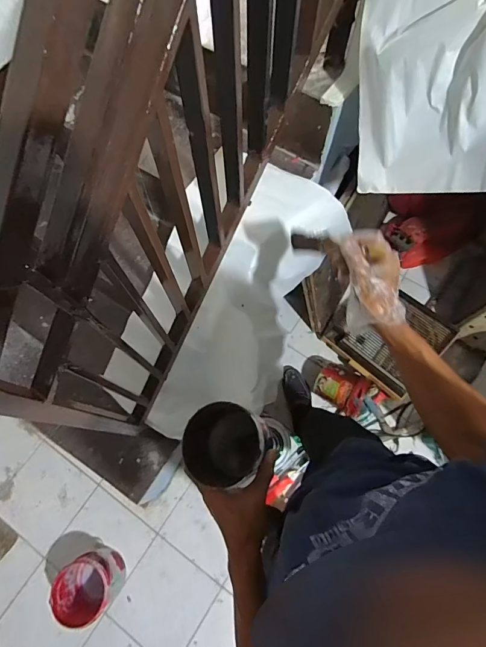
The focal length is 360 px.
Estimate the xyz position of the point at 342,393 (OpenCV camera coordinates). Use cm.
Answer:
(37.7, 26.5, 135.1)

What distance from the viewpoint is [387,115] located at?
0.705 metres

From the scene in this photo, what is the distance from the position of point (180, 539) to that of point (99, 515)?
12.97 inches

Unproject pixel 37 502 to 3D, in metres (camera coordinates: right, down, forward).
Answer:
(-0.811, 0.706, 1.408)

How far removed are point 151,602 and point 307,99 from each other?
5.409 ft

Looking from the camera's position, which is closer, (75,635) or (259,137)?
(259,137)

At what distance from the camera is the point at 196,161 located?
1.943 ft

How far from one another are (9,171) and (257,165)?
0.508 m

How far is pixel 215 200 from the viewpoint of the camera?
0.658 meters

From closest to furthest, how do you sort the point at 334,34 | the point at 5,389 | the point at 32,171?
the point at 32,171 < the point at 5,389 < the point at 334,34

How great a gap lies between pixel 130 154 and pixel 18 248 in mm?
174

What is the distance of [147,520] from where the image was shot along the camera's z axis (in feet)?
4.471

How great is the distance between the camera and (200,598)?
1296 millimetres

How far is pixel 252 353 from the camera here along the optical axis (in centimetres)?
100.1

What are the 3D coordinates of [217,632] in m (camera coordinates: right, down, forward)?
(-0.090, 1.086, 1.257)

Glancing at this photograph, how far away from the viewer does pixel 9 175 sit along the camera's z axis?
327 millimetres

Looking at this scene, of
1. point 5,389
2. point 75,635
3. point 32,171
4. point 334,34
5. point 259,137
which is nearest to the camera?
point 32,171

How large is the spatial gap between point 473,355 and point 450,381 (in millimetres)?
1243

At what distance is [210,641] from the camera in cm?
124.6

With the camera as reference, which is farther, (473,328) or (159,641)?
(473,328)

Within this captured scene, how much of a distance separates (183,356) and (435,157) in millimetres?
760

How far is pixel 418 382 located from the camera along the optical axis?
51.8 centimetres

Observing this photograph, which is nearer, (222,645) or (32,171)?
(32,171)
